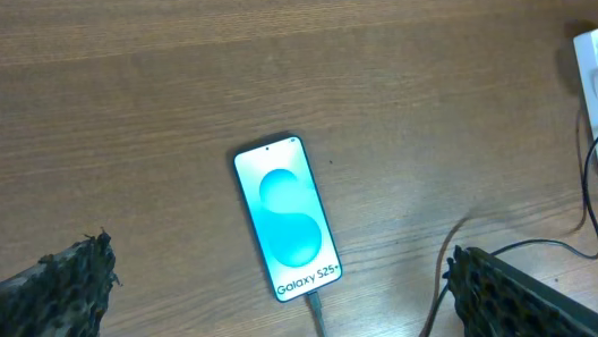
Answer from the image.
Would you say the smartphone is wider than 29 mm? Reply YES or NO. YES.
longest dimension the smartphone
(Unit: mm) 159 mm.
